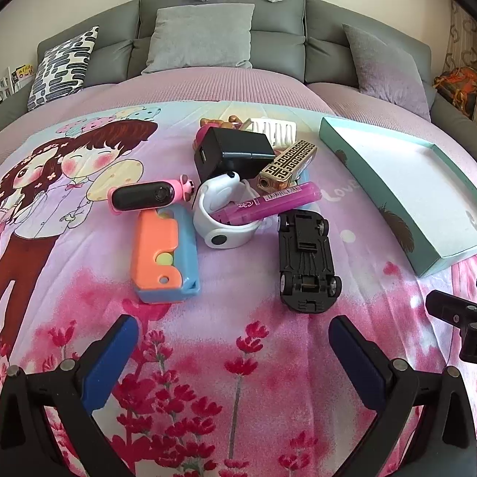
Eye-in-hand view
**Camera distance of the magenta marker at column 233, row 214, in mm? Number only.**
146

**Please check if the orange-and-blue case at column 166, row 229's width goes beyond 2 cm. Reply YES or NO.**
YES.

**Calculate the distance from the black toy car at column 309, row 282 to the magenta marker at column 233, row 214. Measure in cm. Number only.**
6

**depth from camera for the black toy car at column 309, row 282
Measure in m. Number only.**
0.12

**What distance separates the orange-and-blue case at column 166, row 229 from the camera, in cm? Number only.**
14

